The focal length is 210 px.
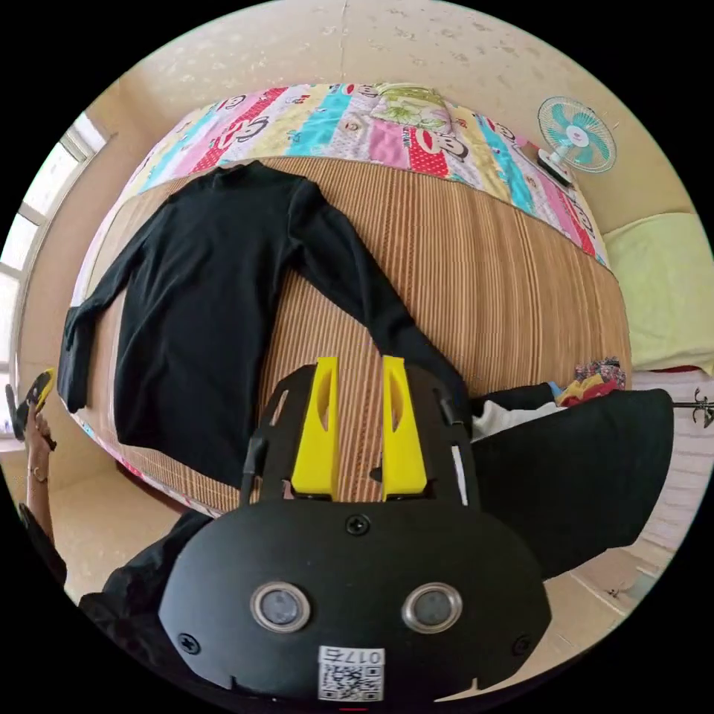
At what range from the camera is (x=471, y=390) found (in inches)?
11.69

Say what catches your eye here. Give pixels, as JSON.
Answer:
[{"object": "striped cartoon sheet", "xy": [335, 126]}, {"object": "black bag", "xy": [587, 476]}, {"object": "woven mat", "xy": [476, 260]}, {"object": "small fan", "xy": [576, 134]}, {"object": "green cushion", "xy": [662, 290]}, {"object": "black long sleeve", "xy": [208, 297]}]
